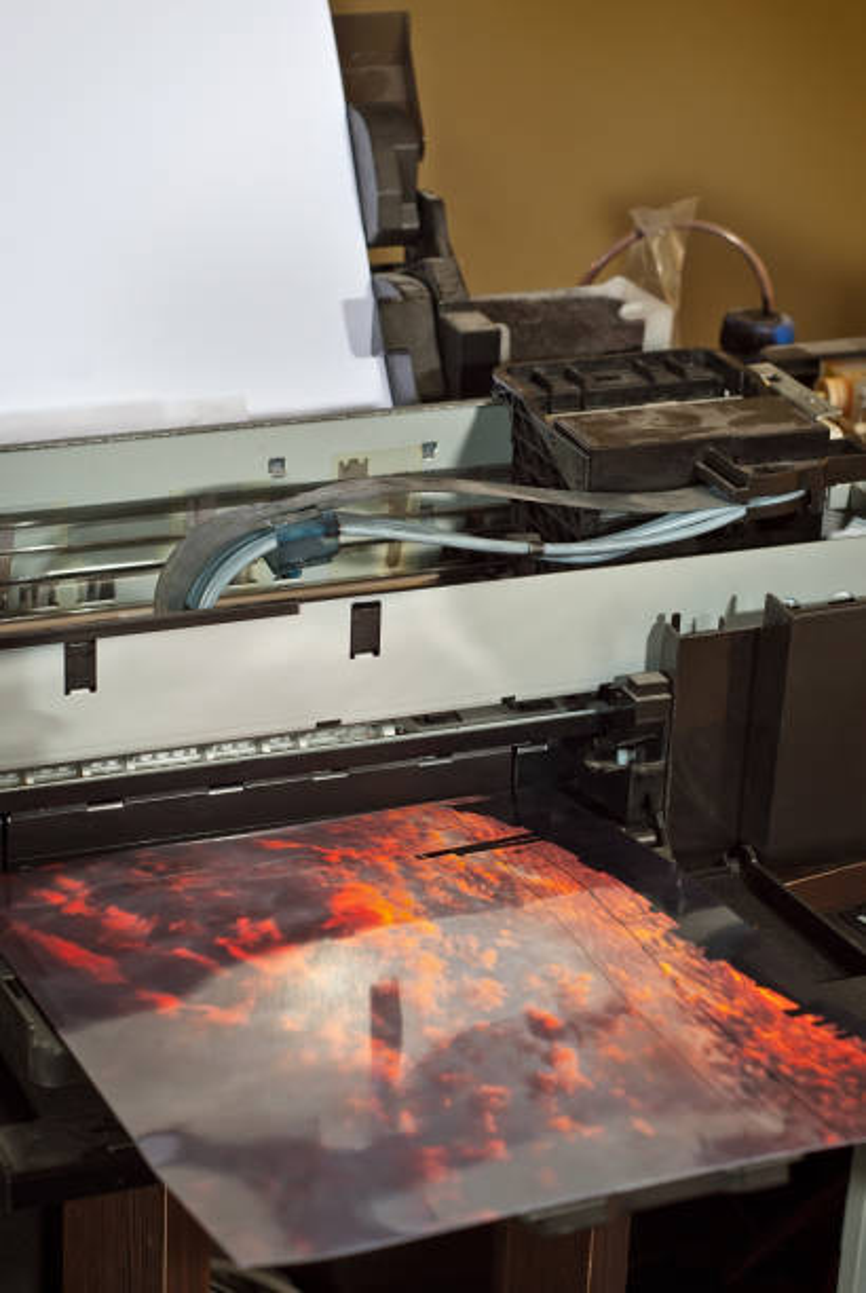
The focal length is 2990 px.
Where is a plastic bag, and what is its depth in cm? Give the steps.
Position in the image: (662, 252)
Edge pixels: (664, 208), (674, 343)
Size in pixels = √((674 − 664)² + (343 − 208)²) = 135 px
Real size ≈ 5.5 cm
Depth = focal length × real size ÷ size in pixels = 2990 × 5.5 ÷ 135 = 121.8 cm
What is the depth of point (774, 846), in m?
0.853
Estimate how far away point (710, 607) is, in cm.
84.8
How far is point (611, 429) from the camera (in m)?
0.856
